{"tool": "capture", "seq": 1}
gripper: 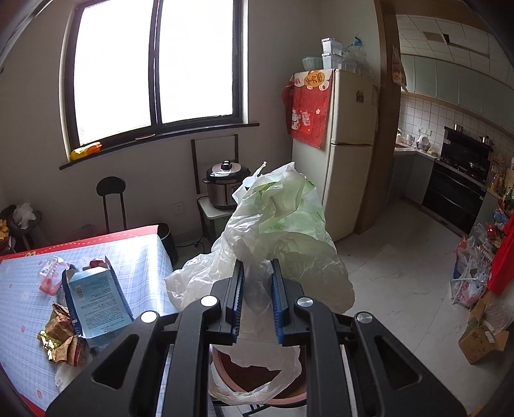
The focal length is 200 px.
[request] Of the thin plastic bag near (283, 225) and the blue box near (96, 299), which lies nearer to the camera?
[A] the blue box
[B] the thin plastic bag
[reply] B
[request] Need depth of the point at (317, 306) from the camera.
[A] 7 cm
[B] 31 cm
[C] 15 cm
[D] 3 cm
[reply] A
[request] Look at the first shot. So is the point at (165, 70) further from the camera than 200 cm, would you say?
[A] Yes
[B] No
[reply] B
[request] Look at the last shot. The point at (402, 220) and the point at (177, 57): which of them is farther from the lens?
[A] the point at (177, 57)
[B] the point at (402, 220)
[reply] B
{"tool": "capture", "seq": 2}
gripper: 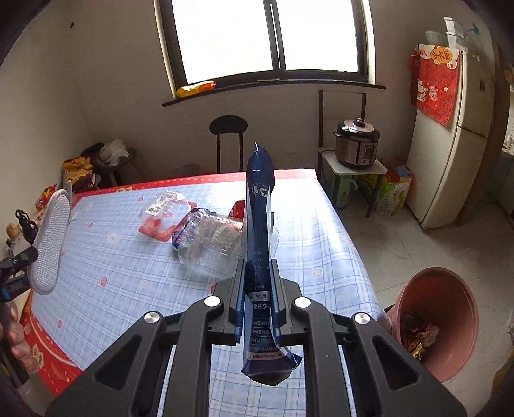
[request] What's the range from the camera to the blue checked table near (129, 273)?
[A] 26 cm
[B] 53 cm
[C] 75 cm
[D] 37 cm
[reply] D
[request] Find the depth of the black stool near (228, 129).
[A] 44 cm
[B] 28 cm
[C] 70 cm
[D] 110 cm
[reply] D
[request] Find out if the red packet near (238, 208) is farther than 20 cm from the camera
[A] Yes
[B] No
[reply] A
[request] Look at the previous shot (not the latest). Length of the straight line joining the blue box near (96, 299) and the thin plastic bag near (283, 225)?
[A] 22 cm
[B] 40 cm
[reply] B
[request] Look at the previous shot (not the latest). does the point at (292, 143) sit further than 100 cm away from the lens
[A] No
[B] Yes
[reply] B
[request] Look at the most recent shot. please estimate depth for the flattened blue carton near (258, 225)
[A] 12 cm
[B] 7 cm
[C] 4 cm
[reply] A
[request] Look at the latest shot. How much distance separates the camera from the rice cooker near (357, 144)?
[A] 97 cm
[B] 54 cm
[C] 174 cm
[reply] A
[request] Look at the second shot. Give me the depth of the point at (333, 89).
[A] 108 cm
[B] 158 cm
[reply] A
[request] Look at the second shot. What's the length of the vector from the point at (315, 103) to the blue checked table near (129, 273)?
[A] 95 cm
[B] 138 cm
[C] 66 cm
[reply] B
